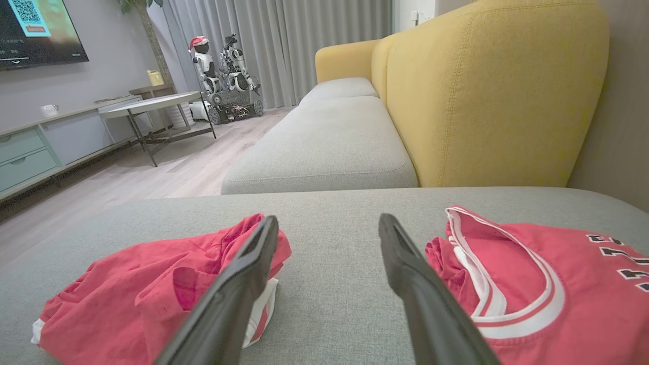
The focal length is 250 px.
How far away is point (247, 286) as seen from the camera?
76mm

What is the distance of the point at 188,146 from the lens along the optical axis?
241.0cm

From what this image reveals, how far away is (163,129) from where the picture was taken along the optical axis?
10.297 ft

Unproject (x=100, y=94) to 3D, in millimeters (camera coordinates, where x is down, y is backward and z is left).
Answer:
(-1078, -2385, 2231)

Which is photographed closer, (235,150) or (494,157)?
(494,157)

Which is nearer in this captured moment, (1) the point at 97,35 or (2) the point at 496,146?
(2) the point at 496,146

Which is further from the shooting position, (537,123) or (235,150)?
(235,150)

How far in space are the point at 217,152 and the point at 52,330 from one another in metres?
2.08

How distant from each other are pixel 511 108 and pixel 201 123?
11.637 feet

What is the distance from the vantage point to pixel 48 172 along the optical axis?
1.70 metres

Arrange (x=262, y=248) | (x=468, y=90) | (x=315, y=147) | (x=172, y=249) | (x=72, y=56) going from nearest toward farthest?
(x=262, y=248) < (x=172, y=249) < (x=468, y=90) < (x=315, y=147) < (x=72, y=56)

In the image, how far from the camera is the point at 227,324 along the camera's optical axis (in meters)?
0.06

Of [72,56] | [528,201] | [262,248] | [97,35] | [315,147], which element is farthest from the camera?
[97,35]

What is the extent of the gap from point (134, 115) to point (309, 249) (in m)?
2.19

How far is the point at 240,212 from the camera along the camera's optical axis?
1.491 feet

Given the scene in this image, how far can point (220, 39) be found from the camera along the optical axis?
3376 millimetres

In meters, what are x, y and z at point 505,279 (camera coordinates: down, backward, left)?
(0.072, -0.233, -0.171)

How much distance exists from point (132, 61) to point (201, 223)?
3.46 meters

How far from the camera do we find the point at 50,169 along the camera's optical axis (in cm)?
171.5

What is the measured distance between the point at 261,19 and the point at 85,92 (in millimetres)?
2199

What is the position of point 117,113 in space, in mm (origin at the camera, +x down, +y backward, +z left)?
(-665, -1808, 1542)

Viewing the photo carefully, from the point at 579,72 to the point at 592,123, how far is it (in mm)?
121

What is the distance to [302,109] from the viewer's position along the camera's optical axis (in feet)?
4.34
